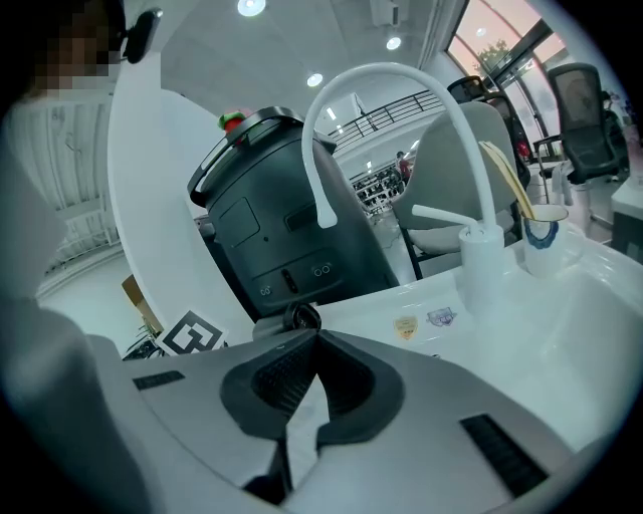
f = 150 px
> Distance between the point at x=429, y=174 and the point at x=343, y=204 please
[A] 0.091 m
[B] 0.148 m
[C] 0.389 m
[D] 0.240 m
D
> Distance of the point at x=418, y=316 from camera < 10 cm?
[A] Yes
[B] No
B
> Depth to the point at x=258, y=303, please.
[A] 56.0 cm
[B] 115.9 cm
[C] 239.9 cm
A
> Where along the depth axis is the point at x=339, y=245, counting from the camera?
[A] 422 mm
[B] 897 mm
A
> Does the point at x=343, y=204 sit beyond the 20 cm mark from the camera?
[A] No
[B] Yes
B
